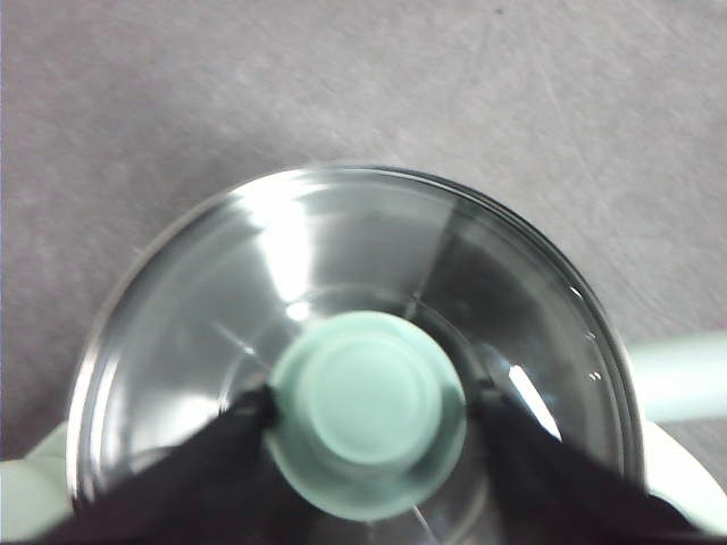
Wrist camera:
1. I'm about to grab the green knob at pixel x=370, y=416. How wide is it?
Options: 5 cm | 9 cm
5 cm
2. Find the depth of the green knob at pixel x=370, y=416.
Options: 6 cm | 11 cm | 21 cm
11 cm
